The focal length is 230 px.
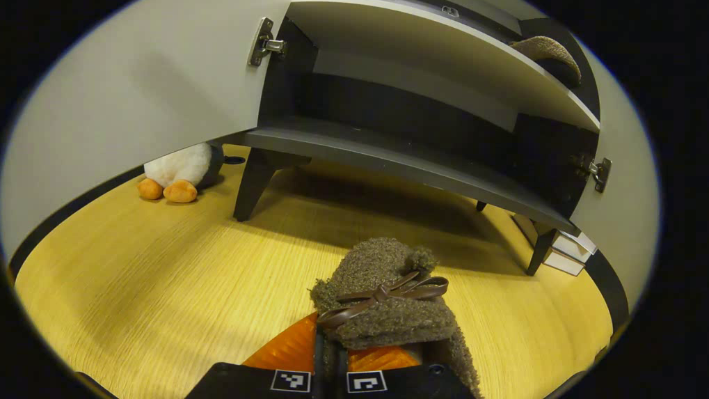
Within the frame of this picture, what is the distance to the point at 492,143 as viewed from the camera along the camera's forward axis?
46.0cm

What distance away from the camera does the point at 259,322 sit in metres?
0.145

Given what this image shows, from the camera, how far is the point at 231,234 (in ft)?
0.778

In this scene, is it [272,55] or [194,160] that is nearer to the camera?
[272,55]

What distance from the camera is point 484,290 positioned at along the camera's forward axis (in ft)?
0.770

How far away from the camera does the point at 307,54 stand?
330mm

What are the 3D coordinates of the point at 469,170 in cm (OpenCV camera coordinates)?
(17.3, -5.3, 29.9)

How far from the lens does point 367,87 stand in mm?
427

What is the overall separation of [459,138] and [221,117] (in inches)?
19.22

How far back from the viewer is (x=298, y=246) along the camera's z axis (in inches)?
9.80

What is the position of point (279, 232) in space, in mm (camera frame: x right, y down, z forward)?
(-94, 47, 263)

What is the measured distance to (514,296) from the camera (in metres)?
0.230

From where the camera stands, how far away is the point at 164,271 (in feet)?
0.498

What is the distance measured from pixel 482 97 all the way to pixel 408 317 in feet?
1.768

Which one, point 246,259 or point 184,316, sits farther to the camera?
point 246,259

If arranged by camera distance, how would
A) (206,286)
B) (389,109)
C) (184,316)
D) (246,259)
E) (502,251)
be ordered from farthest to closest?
1. (389,109)
2. (502,251)
3. (246,259)
4. (206,286)
5. (184,316)

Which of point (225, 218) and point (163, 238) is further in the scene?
point (225, 218)

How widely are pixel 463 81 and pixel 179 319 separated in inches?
25.20

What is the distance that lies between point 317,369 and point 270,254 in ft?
0.582

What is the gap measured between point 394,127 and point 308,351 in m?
0.485

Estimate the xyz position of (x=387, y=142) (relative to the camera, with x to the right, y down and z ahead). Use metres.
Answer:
(0.050, -0.098, 0.325)

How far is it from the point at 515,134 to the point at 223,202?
638 mm

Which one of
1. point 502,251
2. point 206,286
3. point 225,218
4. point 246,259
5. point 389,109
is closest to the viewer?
point 206,286
